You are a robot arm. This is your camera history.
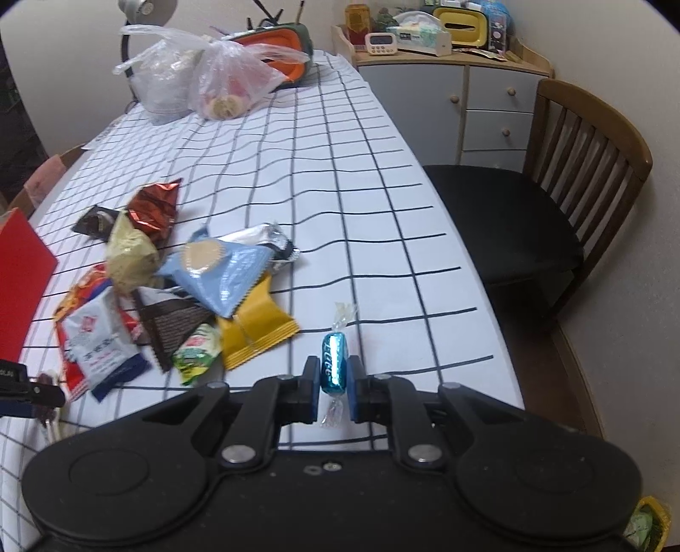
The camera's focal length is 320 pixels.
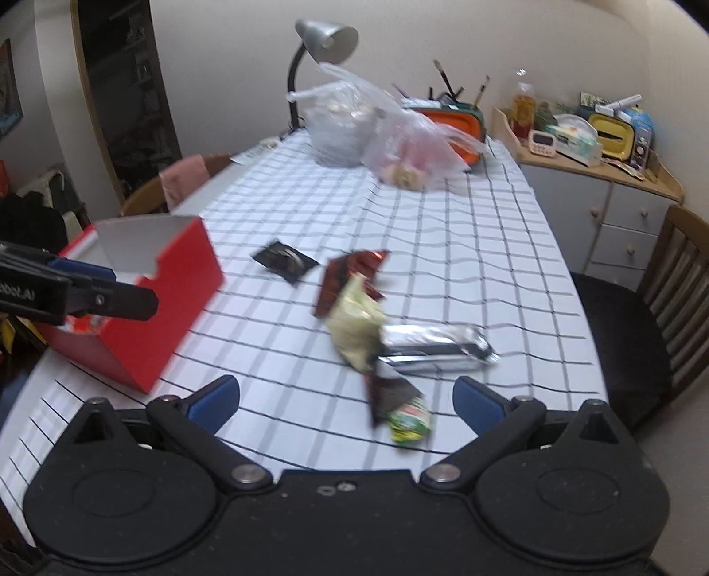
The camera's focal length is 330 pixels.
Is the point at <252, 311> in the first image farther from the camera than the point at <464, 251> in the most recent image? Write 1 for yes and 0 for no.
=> 0
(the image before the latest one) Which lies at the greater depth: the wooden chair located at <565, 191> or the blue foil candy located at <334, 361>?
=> The wooden chair.
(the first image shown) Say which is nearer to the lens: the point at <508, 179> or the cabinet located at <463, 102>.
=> The cabinet located at <463, 102>.
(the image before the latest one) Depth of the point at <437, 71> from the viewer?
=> ~619 millimeters.
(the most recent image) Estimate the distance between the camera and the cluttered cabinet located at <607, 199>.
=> ~658 millimeters.
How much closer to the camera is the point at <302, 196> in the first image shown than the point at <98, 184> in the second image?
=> 1320 millimeters.
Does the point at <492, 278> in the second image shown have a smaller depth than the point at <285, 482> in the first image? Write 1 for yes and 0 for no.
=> 0
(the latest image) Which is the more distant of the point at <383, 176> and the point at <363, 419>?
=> The point at <383, 176>.
